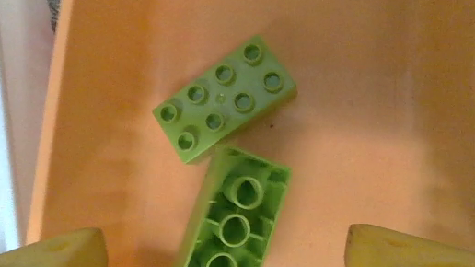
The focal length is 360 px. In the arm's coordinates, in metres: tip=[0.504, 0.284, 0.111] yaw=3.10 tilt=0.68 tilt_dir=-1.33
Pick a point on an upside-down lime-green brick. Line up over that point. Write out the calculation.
Upside-down lime-green brick: at (230, 232)
Going straight down, the gripper lands at: (255, 222)
Error right in the picture ≈ -0.010 m
Error up in the picture ≈ -0.003 m
Picture right, in the arm's axes = (cos(yaw), sin(yaw)) = (cos(3.10), sin(3.10)) = (-0.999, 0.042)
Picture up, in the arm's axes = (-sin(yaw), cos(yaw)) = (-0.042, -0.999)
Move = error right · picture right + error up · picture up = -0.010 · (-0.999, 0.042) + (-0.003) · (-0.042, -0.999) = (0.010, 0.003) m
Target = tip + move = (0.504, 0.284) + (0.010, 0.003) = (0.514, 0.287) m
Distance to move = √(0.010² + 0.003²) = 0.010 m
Lined up before the move (within 0.02 m)? 0.010 < 0.02, so yes
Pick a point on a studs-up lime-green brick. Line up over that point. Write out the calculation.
Studs-up lime-green brick: at (226, 111)
Going straight down, the gripper lands at: (255, 222)
Error right in the picture ≈ -0.012 m
Error up in the picture ≈ 0.049 m
Picture right, in the arm's axes = (cos(yaw), sin(yaw)) = (cos(3.10), sin(3.10)) = (-0.999, 0.042)
Picture up, in the arm's axes = (-sin(yaw), cos(yaw)) = (-0.042, -0.999)
Move = error right · picture right + error up · picture up = -0.012 · (-0.999, 0.042) + 0.049 · (-0.042, -0.999) = (0.010, -0.049) m
Target = tip + move = (0.504, 0.284) + (0.010, -0.049) = (0.514, 0.235) m
Distance to move = √(0.010² + (-0.049)²) = 0.050 m
Lined up before the move (within 0.02 m)? 0.050 ≥ 0.02, so no
